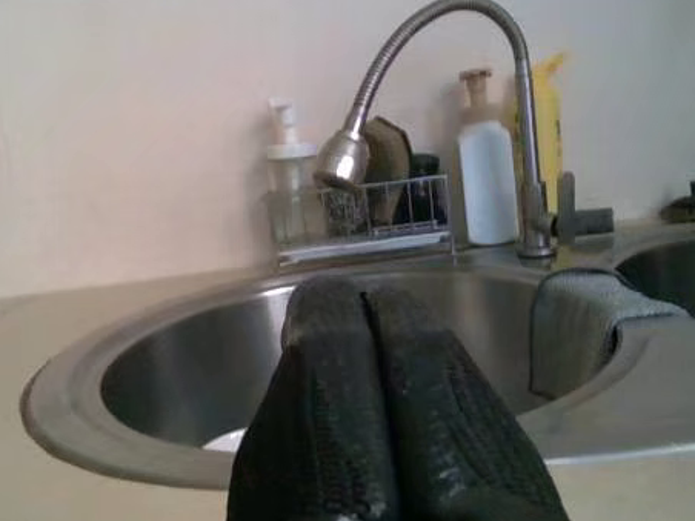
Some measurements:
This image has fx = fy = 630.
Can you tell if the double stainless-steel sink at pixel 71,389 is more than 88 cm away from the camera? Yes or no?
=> no
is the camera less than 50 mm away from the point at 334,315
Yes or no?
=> no
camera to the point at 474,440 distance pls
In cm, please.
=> 6.3 cm or so.
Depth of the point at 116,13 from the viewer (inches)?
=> Looks like 26.6 in.
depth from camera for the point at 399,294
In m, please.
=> Looks like 0.089 m.
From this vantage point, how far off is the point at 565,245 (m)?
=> Close to 0.579 m.
